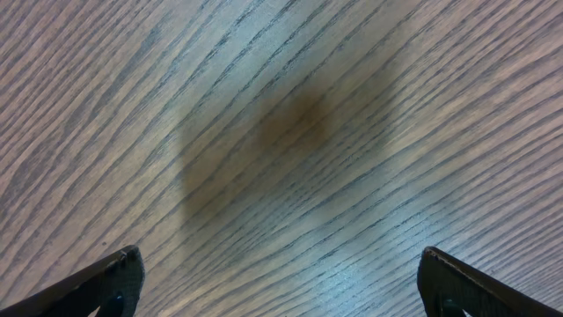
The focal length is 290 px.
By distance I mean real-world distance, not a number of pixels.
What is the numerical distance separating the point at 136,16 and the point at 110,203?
101mm

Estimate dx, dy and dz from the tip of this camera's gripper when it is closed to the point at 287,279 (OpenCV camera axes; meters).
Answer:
(0.005, 0.038, 0.075)

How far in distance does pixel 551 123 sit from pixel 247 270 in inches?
6.94

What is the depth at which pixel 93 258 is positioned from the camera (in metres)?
0.17

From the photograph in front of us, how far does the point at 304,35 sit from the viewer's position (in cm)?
13.4

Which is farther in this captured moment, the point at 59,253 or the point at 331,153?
the point at 59,253

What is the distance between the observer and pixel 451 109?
0.14 meters

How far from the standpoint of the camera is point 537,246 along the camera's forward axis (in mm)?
157

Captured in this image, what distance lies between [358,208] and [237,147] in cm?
7.3

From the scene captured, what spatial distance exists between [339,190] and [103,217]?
0.14 metres

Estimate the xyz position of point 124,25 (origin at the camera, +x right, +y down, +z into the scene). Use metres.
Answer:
(-0.075, -0.063, 0.137)

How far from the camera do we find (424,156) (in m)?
0.15

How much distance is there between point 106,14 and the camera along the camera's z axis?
13.6cm

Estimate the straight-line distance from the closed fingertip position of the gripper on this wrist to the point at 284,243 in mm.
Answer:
70

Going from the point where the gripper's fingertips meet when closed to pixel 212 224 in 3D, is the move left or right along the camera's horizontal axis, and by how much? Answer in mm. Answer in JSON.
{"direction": "left", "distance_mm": 38}

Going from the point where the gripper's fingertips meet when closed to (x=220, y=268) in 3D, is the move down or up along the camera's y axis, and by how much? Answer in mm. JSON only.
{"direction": "down", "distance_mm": 31}

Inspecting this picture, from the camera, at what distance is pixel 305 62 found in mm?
137

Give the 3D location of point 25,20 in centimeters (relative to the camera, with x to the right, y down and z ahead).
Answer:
(-12.4, -6.7, 13.8)

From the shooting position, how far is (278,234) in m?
0.16

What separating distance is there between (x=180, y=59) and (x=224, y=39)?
24 millimetres

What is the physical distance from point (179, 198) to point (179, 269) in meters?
0.05

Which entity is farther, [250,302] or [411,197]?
[250,302]

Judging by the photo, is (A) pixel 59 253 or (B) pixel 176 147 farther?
(A) pixel 59 253

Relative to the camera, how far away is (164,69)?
141 mm

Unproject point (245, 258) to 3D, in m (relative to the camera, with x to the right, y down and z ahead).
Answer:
(-0.019, 0.059, 0.167)
